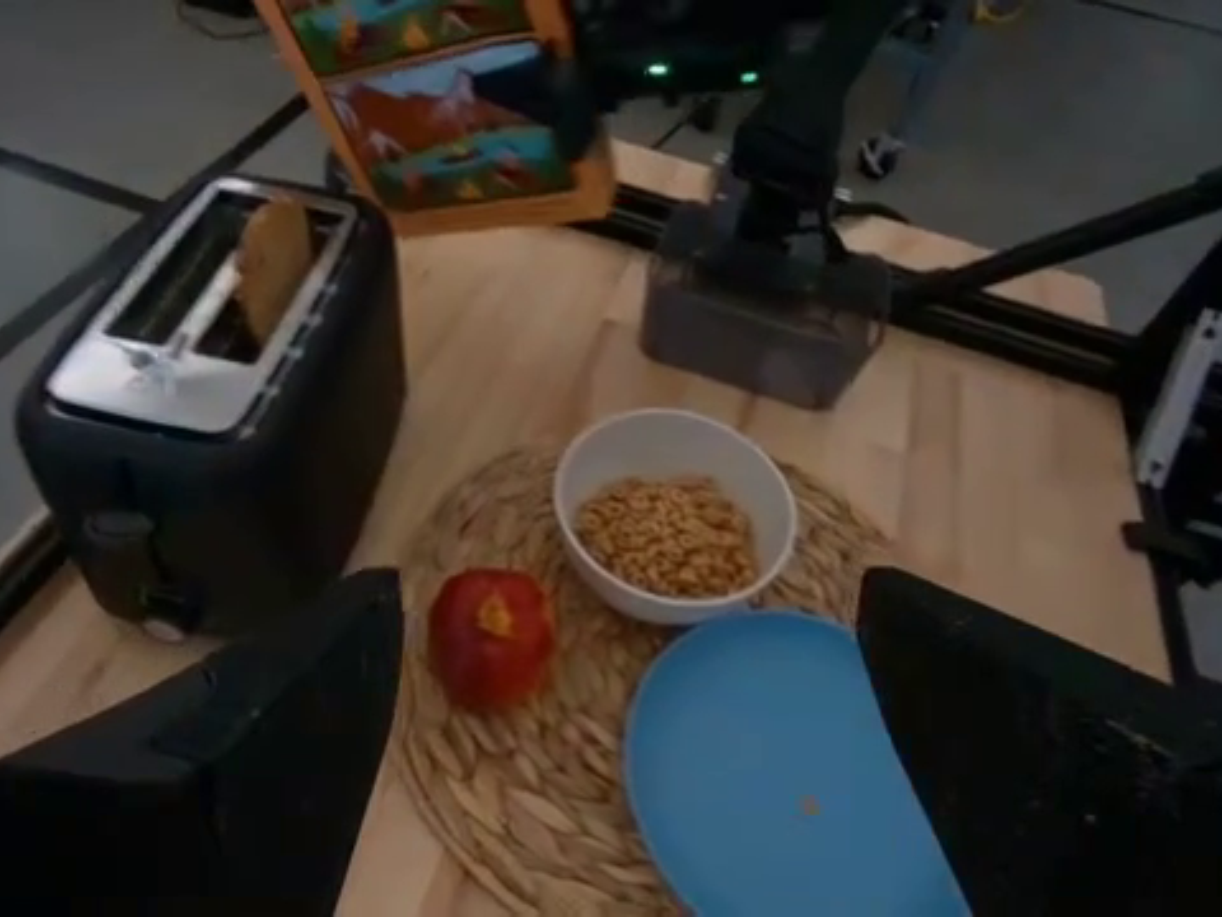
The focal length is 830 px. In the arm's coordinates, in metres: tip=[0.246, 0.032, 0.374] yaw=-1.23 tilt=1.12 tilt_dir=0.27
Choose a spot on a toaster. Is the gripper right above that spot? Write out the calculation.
Toaster: pixel (204, 431)
Where the gripper would land: below the image
Offset right in the image ≈ -0.152 m
Offset up in the image ≈ 0.211 m
Image right, in the arm's axes = (cos(yaw), sin(yaw)) = (cos(-1.23), sin(-1.23)) = (0.334, -0.942)
Image up, in the arm's axes = (-sin(yaw), cos(yaw)) = (0.942, 0.334)
Move = offset right · image right + offset up · image up = -0.152 · (0.334, -0.942) + 0.211 · (0.942, 0.334) = (0.148, 0.214) m
Target = tip + move = (0.246, 0.032) + (0.148, 0.214) = (0.394, 0.246) m
Distance to move = √(0.148² + 0.214²) = 0.260 m
Lined up (within 0.02 m)? 0.260 ≥ 0.02, so no
